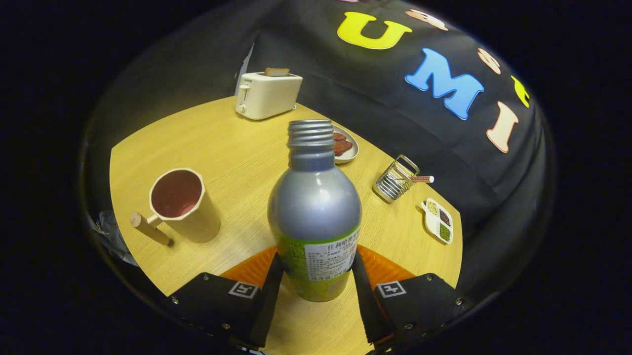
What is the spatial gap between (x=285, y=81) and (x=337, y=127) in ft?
0.820

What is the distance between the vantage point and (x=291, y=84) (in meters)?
0.435

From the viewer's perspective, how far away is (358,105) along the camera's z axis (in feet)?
2.074

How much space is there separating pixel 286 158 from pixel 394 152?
20.83 inches

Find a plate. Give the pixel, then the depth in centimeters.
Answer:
[352, 153], 43.8 centimeters

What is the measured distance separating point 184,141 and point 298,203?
476 millimetres

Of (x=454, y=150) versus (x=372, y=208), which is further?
(x=454, y=150)

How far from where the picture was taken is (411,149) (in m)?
0.623

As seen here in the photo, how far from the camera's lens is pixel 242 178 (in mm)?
308

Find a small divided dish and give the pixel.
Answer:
[438,220]

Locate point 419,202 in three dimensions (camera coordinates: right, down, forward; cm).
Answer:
(30.6, 6.4, 42.5)

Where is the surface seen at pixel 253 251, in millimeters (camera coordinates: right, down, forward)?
(-104, 121, 216)

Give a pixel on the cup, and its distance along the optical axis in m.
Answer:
(184,205), 0.196 m

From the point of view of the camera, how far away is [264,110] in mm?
436

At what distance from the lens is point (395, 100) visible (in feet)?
1.752

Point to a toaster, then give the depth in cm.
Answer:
[266, 93], 38.2 cm

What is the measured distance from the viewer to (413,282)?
6.6 cm

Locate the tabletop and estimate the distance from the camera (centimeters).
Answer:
(237, 162), 33.2 centimeters

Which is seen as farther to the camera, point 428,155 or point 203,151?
point 428,155

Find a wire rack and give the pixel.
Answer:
(394,180)

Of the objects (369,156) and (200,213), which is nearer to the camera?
(200,213)

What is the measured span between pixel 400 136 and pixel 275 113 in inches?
20.52

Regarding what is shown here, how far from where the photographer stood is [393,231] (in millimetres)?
324
